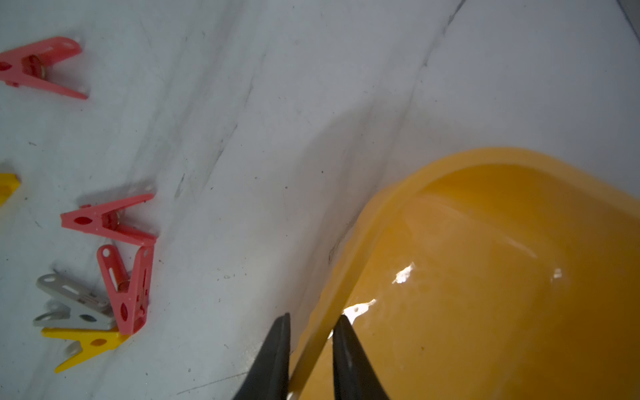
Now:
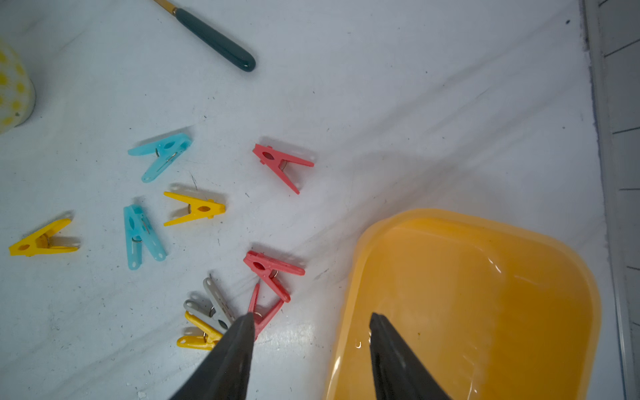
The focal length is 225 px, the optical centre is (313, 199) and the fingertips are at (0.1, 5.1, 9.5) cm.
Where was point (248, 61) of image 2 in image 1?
out of view
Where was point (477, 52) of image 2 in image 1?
out of view
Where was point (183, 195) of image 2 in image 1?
out of view
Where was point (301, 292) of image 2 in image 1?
[171, 226]
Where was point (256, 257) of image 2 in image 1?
[77, 212]
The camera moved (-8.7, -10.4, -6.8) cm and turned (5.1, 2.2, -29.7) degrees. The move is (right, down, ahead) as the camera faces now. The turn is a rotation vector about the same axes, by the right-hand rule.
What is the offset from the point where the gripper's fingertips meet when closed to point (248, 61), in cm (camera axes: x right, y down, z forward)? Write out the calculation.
Match in image 1: out of view, so can't triangulate
Depth by eye: about 20.2 cm
Right of the camera: about -5.8 cm
Down from the camera: about -11.6 cm
From the fingertips = (right, down, depth) - fingertips = (-5.8, -11.6, 20.2) - (0.1, 5.1, 9.5) = (-5.9, -16.7, 10.7) cm
Would closing now pinch that exact spot? no
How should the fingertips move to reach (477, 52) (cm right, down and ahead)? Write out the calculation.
Match in image 1: out of view, so can't triangulate
Depth by eye: about 21.0 cm
Right of the camera: about 15.4 cm
Down from the camera: about -12.9 cm
From the fingertips = (right, down, depth) - fingertips = (15.4, -12.9, 21.0) - (0.1, 5.1, 9.5) = (15.3, -18.0, 11.5) cm
Would closing now pinch that exact spot? no
